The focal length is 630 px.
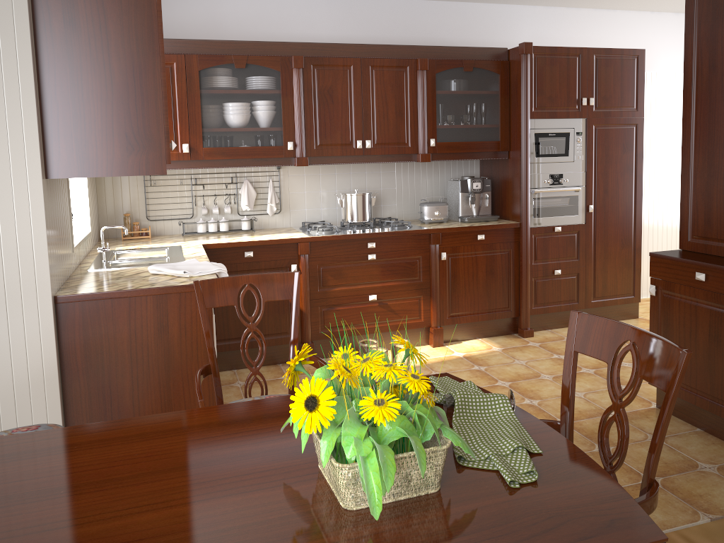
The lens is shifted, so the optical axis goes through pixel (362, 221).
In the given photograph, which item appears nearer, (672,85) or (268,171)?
(268,171)

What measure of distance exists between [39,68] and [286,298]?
128 cm

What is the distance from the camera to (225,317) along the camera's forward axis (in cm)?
383

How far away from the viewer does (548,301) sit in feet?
14.9

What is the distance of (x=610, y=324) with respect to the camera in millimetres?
1357

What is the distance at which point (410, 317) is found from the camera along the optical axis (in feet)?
13.8

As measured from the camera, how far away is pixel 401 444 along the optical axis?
1113 millimetres

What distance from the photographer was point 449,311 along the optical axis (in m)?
4.30

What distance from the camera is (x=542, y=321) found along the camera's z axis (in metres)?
4.56

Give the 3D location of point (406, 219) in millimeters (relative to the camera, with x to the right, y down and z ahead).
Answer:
(342, -15, 4758)

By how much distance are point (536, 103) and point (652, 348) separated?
132 inches

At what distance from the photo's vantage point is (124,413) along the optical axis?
2.49 m

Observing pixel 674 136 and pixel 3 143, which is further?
pixel 674 136

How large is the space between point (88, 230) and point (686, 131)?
10.6 ft

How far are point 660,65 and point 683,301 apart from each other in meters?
3.16

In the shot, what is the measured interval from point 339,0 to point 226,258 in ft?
6.65

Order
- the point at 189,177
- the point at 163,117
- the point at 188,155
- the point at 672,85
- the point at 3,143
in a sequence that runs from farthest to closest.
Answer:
the point at 672,85
the point at 189,177
the point at 188,155
the point at 163,117
the point at 3,143

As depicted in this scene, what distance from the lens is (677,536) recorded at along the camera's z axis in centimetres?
213

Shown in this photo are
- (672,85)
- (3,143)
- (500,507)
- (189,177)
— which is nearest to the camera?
(500,507)

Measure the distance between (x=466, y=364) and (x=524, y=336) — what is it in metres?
0.71

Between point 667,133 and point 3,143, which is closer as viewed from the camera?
point 3,143

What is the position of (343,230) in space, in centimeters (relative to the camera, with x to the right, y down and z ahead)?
(-13, 6, 420)

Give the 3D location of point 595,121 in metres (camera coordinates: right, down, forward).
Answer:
(1.69, -0.72, 4.51)
